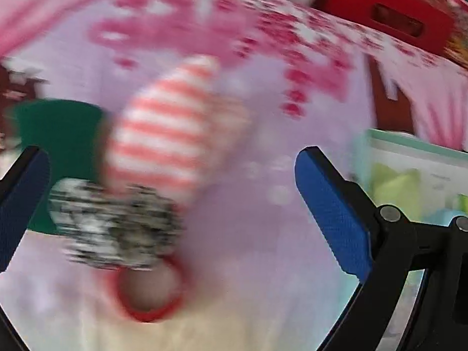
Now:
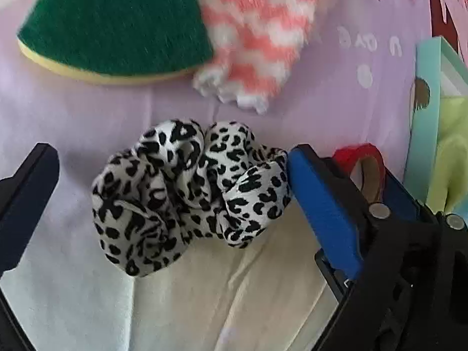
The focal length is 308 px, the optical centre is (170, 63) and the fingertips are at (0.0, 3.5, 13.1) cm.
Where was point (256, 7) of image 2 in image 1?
[146, 181]
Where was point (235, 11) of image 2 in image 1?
[131, 186]
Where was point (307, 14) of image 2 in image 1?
[188, 177]
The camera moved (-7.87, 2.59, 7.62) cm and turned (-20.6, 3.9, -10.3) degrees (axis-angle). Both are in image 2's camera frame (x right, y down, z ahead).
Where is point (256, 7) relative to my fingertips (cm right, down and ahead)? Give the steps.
Match in image 1: (146, 181)
Lens distortion: small
Without the rotation = (146, 181) rotated by (20.6, -3.9, 10.3) degrees = (117, 58)
Parallax in x = 117 - 256 = -139 px
Pixels from centre = 117 - 170 = -53 px
Depth = (focal length * move right - pixels from centre * move ahead) / parallax = (308 * (-7.87) - (-53) * 7.62) / (-139) = (-2423.96 - (-403.86)) / (-139) = -2020.1 / (-139) = 14.5 cm
Right of the camera ~ 4.2 cm
Down from the camera ~ -2.7 cm
From the fingertips = (right, down, depth) - fingertips = (4.2, -2.7, 14.5) - (0.0, 3.5, 13.1) = (4.2, -6.2, 1.4) cm
Is that point where the fingertips would close? no
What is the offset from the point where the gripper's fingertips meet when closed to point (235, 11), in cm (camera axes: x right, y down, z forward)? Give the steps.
Match in image 1: (131, 186)
Lens distortion: small
Without the rotation = (131, 186) rotated by (20.6, -3.9, 10.3) degrees = (102, 60)
Parallax in x = 102 - 235 = -133 px
Pixels from centre = 102 - 170 = -68 px
Depth = (focal length * move right - pixels from centre * move ahead) / parallax = (308 * (-7.87) - (-68) * 7.62) / (-133) = (-2423.96 - (-518.16)) / (-133) = -1905.8 / (-133) = 14.3 cm
Right of the camera = (x - centre x) * depth / focal length = (235 - 170) * 14.3 / 308 = 3.0 cm
Down from the camera = (y - centre y) * depth / focal length = (11 - 63) * 14.3 / 308 = -2.4 cm
From the fingertips = (right, down, depth) - fingertips = (3.0, -2.4, 14.3) - (0.0, 3.5, 13.1) = (3.0, -5.9, 1.2) cm
Is that point where the fingertips would close? no
